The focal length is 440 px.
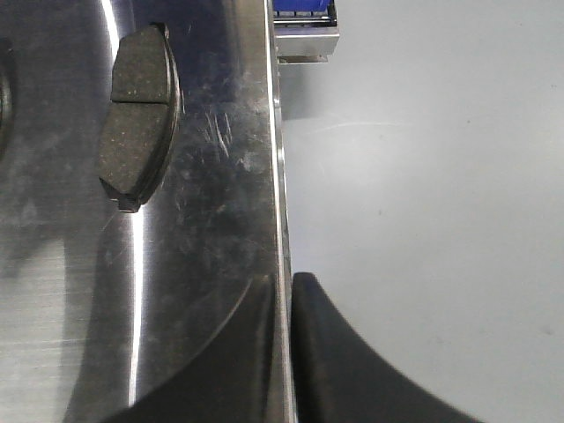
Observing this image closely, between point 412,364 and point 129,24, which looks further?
point 412,364

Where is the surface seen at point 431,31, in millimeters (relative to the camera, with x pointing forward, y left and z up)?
(1095, -375, 417)

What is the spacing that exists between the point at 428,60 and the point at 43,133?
97.2cm

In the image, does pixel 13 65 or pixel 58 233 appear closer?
pixel 58 233

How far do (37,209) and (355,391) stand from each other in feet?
0.771

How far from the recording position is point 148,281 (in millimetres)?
234

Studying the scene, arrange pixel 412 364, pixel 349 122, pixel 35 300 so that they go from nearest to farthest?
pixel 35 300
pixel 412 364
pixel 349 122

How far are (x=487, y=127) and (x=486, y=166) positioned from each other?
9.6 centimetres

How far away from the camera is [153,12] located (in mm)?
267

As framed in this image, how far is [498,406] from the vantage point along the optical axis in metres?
0.907

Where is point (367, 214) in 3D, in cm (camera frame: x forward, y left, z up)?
(97.1, -19.4, -3.8)

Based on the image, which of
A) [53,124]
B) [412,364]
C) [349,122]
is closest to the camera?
[53,124]

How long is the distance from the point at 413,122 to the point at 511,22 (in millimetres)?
434

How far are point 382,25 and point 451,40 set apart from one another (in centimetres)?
17.6

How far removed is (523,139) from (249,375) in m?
1.100

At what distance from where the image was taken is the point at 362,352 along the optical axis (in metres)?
0.076

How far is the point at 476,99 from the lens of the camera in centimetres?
100.4

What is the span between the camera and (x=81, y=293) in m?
0.235

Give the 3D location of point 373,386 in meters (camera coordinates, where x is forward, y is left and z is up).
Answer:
(0.064, -0.014, -0.028)

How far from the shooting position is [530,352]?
0.914 metres

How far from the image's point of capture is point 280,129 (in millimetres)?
258

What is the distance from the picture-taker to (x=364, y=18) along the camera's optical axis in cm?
113.7

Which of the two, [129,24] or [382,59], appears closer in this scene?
[129,24]
